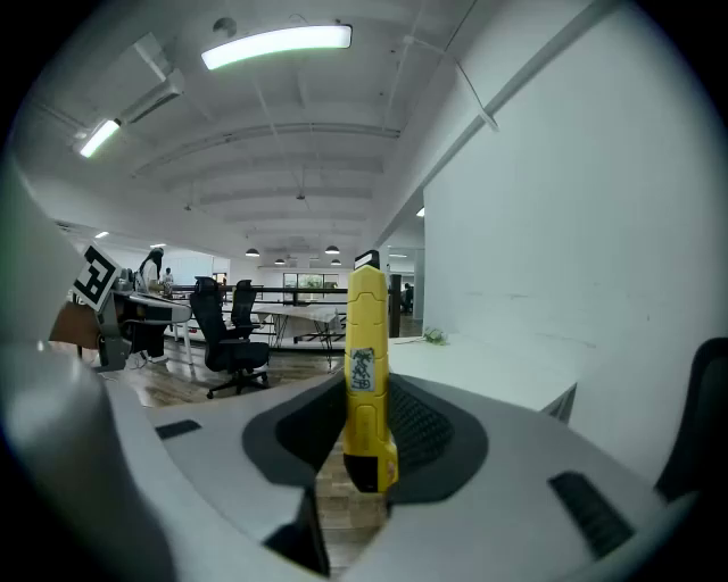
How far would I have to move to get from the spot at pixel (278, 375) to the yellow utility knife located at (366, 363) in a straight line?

about 231cm

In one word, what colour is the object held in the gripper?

Yellow

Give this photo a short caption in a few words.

Wide-angle gripper view of an office

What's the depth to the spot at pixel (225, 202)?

about 436cm

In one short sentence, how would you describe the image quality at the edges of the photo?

The edges are dark and distorted by a wide fisheye lens.

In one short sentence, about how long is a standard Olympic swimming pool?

An Olympic swimming pool is 50 metres long.

